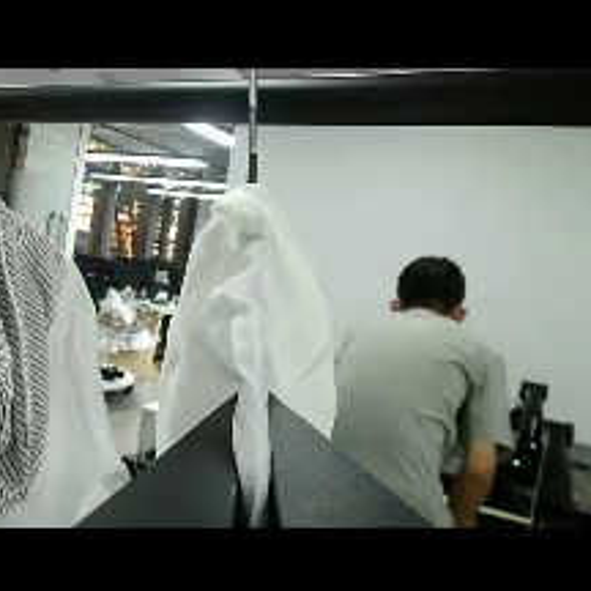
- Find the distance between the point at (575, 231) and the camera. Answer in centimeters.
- It's 324.9cm away.
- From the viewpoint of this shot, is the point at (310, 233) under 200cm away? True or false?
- false
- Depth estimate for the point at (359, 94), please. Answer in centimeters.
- The depth is 39.4cm.
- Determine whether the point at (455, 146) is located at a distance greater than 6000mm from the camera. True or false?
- false
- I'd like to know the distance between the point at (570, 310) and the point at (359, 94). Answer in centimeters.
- The distance is about 313.0cm.
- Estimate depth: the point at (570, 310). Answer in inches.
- About 127.0in from the camera.
